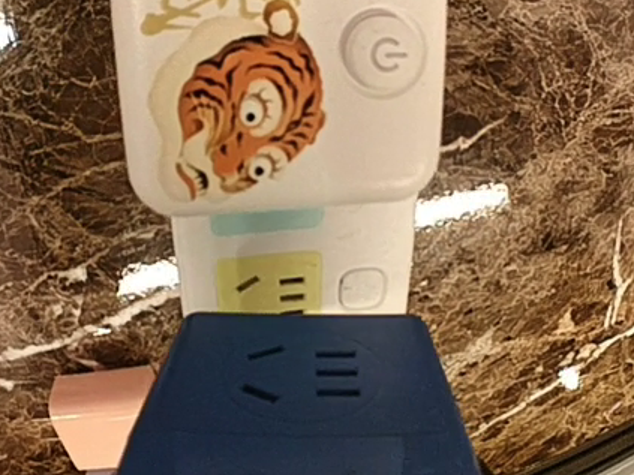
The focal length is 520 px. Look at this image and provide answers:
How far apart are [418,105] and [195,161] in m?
0.039

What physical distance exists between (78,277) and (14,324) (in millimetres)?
39

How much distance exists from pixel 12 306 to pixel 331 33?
17.1 cm

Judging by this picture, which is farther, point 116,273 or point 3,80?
point 116,273

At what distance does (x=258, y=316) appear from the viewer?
0.115 m

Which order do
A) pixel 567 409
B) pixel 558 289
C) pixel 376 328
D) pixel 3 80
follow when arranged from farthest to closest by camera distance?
pixel 567 409
pixel 558 289
pixel 3 80
pixel 376 328

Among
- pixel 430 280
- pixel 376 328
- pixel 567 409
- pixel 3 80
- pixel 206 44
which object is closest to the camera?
pixel 206 44

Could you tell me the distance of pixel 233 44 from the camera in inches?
2.95

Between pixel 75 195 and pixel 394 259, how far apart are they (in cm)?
11.3

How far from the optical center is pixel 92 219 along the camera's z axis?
0.564 feet

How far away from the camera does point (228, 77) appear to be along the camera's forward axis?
7.7 cm

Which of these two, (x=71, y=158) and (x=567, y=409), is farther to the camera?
(x=567, y=409)

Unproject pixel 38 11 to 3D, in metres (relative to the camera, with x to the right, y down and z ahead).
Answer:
(-0.089, -0.072, 0.137)

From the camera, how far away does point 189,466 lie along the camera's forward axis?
0.236 feet

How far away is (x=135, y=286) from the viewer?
0.614ft

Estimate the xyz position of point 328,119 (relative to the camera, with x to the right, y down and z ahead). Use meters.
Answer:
(0.002, -0.019, 0.083)

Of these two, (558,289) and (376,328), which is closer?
(376,328)

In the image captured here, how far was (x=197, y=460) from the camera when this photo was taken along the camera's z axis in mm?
73

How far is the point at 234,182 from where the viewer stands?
8.5 centimetres

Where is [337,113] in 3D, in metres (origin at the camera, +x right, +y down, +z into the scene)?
(0.004, -0.020, 0.083)

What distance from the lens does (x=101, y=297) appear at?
0.186m

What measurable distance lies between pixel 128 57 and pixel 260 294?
10.3cm

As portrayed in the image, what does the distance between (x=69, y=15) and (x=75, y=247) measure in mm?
83
